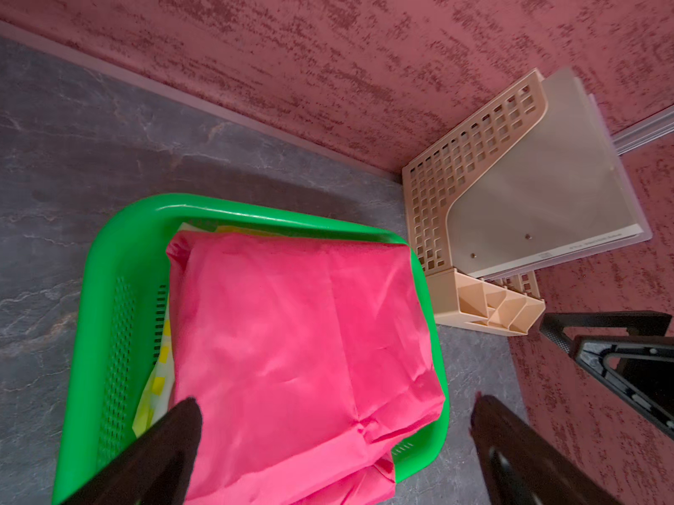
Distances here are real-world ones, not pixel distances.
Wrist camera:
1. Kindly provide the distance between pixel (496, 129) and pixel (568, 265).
Best guess: 0.404 m.
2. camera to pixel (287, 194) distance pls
0.445 m.
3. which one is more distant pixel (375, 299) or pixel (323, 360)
Pixel (375, 299) lies farther out.
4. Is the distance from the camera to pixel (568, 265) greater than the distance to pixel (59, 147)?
Yes
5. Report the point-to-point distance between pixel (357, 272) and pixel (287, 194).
Estimated: 0.197 m.
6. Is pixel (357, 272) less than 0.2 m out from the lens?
No
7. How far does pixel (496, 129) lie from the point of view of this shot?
Pixel (496, 129) sits about 0.462 m away.
